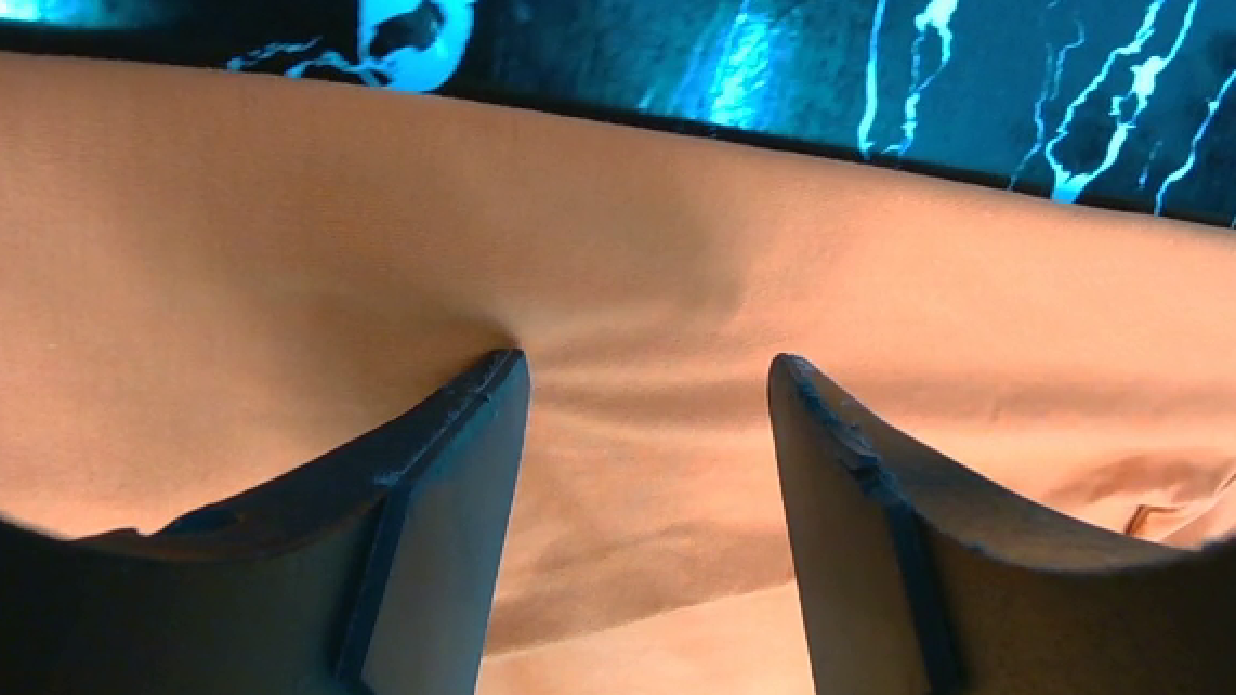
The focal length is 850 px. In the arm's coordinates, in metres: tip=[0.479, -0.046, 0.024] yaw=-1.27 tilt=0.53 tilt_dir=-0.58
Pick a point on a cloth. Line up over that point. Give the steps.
Cloth: at (221, 271)
Spot straight below the gripper: (622, 347)
Offset right in the image ≈ -0.061 m
Offset up in the image ≈ 0.029 m
Image right, in the arm's axes = (cos(yaw), sin(yaw)) = (cos(-1.27), sin(-1.27)) = (0.296, -0.955)
Image up, in the arm's axes = (-sin(yaw), cos(yaw)) = (0.955, 0.296)
Move = offset right · image right + offset up · image up = -0.061 · (0.296, -0.955) + 0.029 · (0.955, 0.296) = (0.010, 0.067) m
Goal = tip + move = (0.479, -0.046) + (0.010, 0.067) = (0.489, 0.021) m
Distance to move = √(0.010² + 0.067²) = 0.068 m
Lined up already (within 0.02 m)? 0.068 ≥ 0.02, so no
